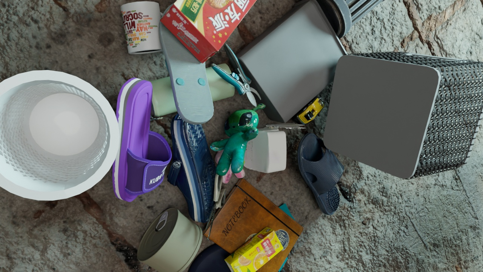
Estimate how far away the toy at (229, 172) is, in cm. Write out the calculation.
Edge pixels: (217, 151), (228, 182)
Real size across the view ~ 7.7 cm
Apparent size = sqrt((228 - 217)**2 + (182 - 151)**2) = 33 px
Focal length ~ 350 px
Depth = focal length * real size / apparent size = 350 * 7.7 / 33 = 81.7 cm
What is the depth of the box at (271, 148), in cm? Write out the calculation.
Edge pixels: (244, 166), (304, 126)
Real size across the view ~ 17.2 cm
Apparent size = sqrt((304 - 244)**2 + (166 - 126)**2) = 72 px
Depth = focal length * real size / apparent size = 350 * 17.2 / 72 = 83.6 cm
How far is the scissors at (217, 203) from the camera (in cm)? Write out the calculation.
Edge pixels: (221, 175), (208, 239)
Real size across the view ~ 14.2 cm
Apparent size = sqrt((221 - 208)**2 + (239 - 175)**2) = 65 px
Depth = focal length * real size / apparent size = 350 * 14.2 / 65 = 76.5 cm
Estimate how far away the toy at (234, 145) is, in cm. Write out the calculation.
Edge pixels: (255, 106), (225, 175)
Real size across the view ~ 16.4 cm
Apparent size = sqrt((255 - 225)**2 + (175 - 106)**2) = 75 px
Depth = focal length * real size / apparent size = 350 * 16.4 / 75 = 76.5 cm
